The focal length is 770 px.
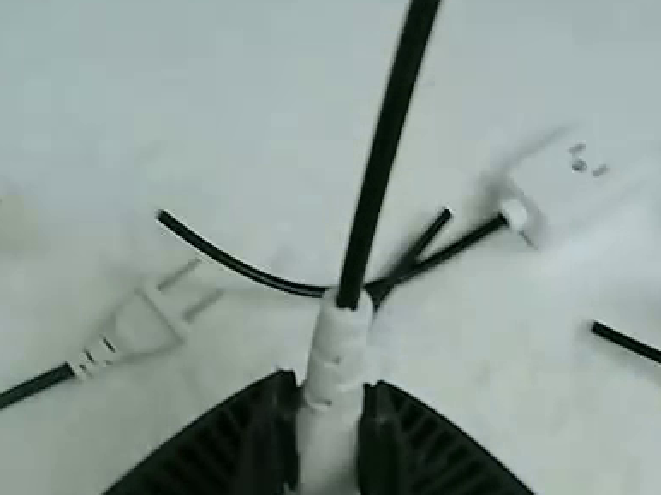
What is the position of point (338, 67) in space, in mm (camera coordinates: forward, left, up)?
(330, -3, 75)

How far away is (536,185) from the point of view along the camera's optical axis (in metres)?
0.280

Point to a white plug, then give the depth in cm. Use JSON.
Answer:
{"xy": [321, 485], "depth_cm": 12.7}

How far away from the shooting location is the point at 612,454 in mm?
232

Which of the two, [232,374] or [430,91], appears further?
[430,91]

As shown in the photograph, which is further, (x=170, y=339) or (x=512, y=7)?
(x=512, y=7)

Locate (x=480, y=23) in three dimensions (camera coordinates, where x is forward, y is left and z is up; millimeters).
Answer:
(350, -67, 99)

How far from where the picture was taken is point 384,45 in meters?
0.339

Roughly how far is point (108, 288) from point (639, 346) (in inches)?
7.03

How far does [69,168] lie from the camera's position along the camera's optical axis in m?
0.294

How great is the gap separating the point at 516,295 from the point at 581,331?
0.082 feet

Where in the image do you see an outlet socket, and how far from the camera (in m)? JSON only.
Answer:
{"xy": [567, 177], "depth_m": 0.282}

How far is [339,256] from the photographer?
274 mm

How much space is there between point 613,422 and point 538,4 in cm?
20.4

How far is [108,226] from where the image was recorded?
0.279 meters

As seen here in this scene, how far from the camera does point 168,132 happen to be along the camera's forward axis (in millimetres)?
307

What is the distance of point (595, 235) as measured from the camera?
0.282 m

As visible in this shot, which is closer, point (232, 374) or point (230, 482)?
point (230, 482)

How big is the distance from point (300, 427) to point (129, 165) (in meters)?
0.194
